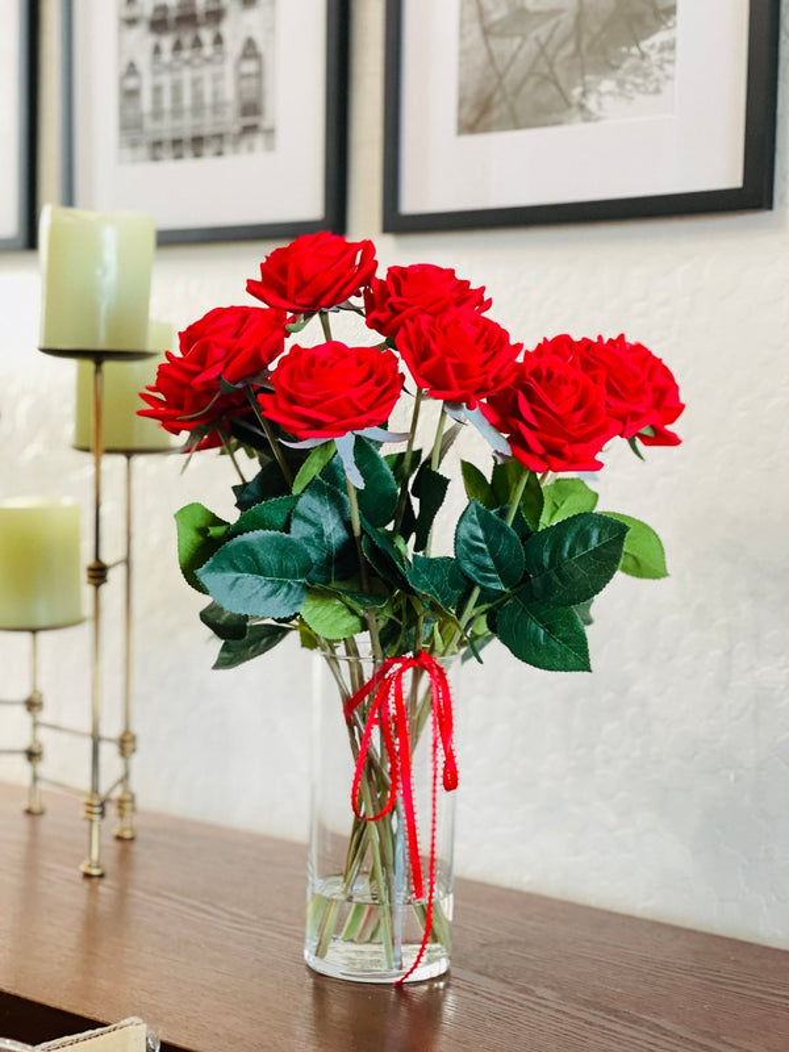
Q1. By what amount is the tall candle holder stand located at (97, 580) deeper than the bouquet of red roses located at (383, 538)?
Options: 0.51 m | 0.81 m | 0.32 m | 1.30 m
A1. 0.32 m

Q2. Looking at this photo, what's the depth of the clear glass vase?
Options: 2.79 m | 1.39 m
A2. 1.39 m

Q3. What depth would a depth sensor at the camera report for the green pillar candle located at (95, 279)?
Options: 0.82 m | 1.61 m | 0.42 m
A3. 1.61 m

